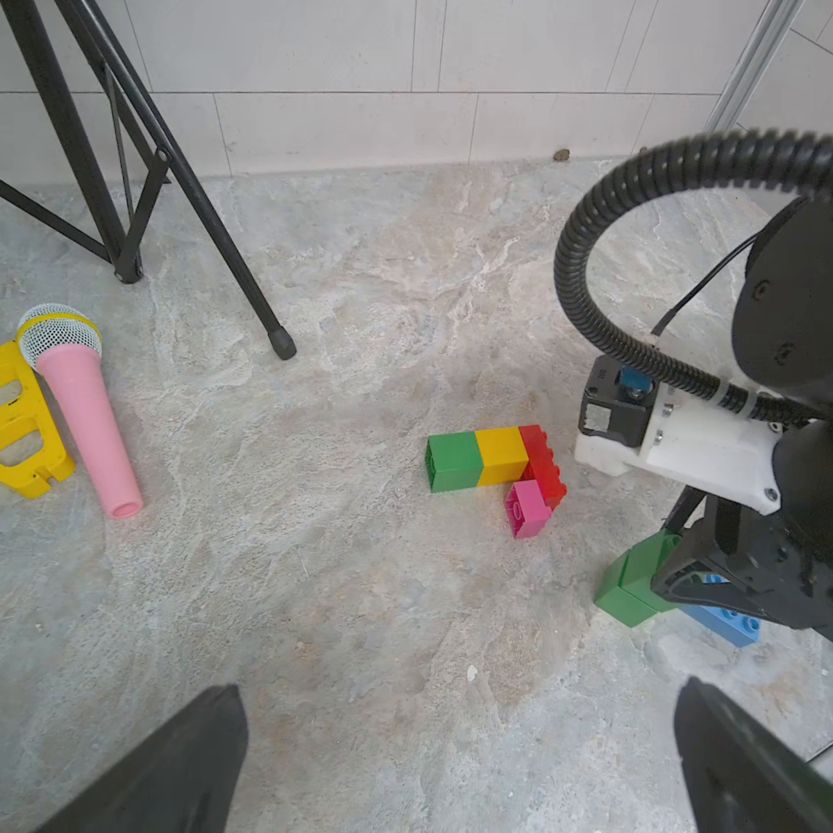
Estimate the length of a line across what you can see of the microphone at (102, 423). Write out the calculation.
Actual size ≈ 16.0 cm
Opposite edges: (39, 304), (142, 498)
Size in pixels = sqrt((142 - 39)^2 + (498 - 304)^2) = 220 px
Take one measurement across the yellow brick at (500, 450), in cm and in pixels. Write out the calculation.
Actual size ≈ 4.0 cm
Opposite edges: (499, 429), (503, 482)
Size in pixels = sqrt((503 - 499)^2 + (482 - 429)^2) = 53 px
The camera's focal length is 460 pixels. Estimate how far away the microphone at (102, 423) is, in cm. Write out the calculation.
Depth = focal length * actual size / size in pixels = 460 * 16.0 / 220 = 33.5 cm
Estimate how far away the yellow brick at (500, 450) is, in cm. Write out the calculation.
Depth = focal length * actual size / size in pixels = 460 * 4.0 / 53 = 34.7 cm
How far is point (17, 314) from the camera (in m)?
0.399
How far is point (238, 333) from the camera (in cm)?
42.3
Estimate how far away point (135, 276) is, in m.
0.431
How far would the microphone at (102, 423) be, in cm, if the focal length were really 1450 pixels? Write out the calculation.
Depth = focal length * actual size / size in pixels = 1450 * 16.0 / 220 = 105.5 cm
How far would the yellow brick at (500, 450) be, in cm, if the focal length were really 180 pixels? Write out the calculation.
Depth = focal length * actual size / size in pixels = 180 * 4.0 / 53 = 13.6 cm
